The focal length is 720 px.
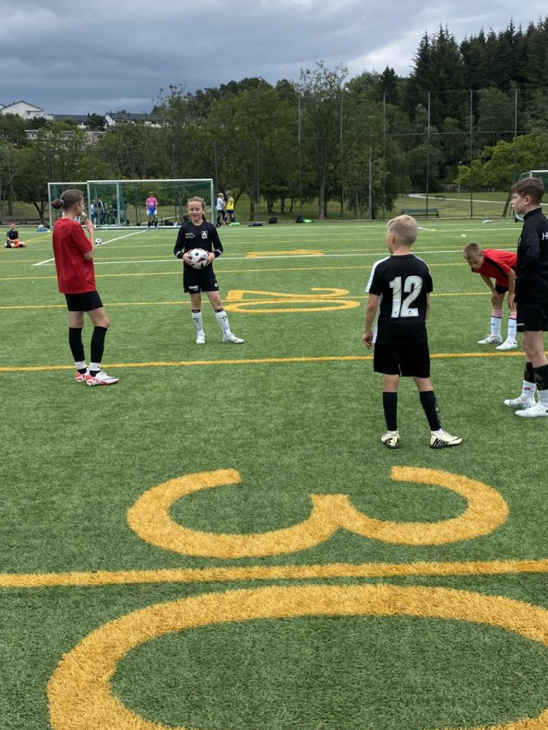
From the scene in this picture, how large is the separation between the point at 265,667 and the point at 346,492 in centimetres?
182

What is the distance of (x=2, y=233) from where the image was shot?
35.2 meters

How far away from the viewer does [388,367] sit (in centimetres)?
535

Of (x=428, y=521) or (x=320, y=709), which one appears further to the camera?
(x=428, y=521)

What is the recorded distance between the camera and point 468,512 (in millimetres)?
4464

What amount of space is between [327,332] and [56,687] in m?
7.34

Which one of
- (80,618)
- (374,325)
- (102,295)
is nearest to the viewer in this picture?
(80,618)

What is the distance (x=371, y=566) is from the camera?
3.88 m

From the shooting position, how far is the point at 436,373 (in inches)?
305

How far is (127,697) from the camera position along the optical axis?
9.70 feet

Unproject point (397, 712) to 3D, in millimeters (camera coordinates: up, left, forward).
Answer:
(-1288, -460, 2818)

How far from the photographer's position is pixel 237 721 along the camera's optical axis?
2804mm

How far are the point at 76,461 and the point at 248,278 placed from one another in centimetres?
1058

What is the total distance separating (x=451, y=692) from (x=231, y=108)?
52.1m

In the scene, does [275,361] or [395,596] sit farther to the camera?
[275,361]

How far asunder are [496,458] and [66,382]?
461 centimetres

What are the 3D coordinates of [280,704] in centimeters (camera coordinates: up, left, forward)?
(-129, -3, 289)

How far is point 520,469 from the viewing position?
514 centimetres

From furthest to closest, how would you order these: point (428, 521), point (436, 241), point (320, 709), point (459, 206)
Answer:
point (459, 206) > point (436, 241) > point (428, 521) > point (320, 709)

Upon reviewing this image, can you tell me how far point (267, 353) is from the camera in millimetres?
8858

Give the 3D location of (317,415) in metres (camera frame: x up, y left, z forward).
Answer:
(-0.44, -0.39, 6.44)

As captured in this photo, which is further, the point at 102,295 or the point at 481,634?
the point at 102,295

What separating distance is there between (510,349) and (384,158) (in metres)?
42.1
